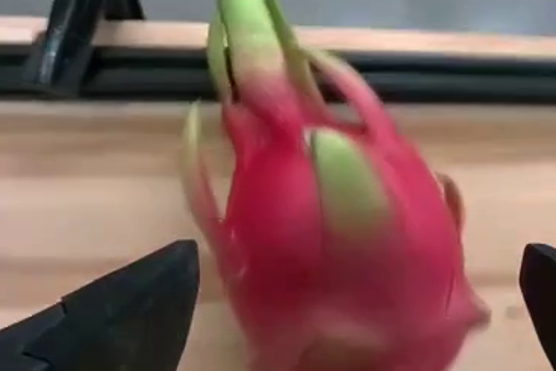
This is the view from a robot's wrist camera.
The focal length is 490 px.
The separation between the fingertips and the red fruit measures 6cm.
